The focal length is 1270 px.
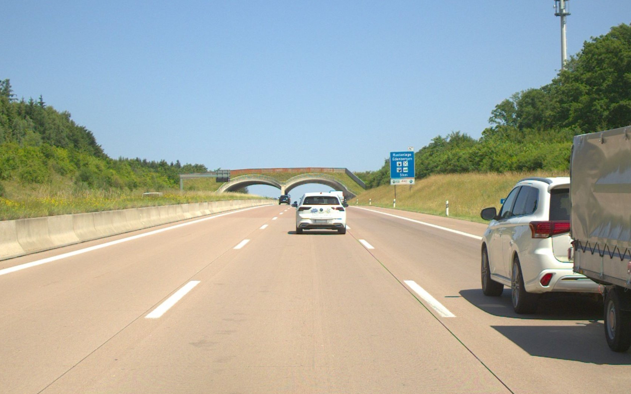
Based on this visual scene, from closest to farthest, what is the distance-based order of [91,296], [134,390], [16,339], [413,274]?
[134,390]
[16,339]
[91,296]
[413,274]

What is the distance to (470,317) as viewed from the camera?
15.0 m

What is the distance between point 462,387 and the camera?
9.77 m

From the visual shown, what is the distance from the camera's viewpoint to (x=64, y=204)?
3386 centimetres

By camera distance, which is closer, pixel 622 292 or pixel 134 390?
pixel 134 390

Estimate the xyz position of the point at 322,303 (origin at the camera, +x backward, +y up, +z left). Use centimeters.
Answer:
(-1668, -139, -9)

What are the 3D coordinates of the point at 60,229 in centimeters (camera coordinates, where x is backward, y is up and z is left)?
(-3253, -84, 652)

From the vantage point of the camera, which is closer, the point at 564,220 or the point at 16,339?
the point at 16,339

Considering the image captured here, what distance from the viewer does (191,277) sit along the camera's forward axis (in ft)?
70.4

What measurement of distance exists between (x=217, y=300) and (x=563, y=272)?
536cm

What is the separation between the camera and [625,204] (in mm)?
11381

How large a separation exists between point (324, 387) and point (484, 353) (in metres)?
2.53

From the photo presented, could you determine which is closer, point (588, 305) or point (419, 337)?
point (419, 337)

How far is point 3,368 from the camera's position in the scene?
34.7 ft

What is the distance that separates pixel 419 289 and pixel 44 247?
1340 centimetres

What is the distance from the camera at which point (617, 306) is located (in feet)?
46.1

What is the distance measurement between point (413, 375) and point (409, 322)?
4.09 meters

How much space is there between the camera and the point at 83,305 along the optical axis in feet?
53.6

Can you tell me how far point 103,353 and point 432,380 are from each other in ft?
10.7

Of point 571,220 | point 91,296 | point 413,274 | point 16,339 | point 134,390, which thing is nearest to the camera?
point 134,390

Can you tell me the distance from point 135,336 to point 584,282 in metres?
4.71

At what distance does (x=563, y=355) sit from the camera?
11658 mm

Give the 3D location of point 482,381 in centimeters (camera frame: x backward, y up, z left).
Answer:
(-1002, -145, -131)
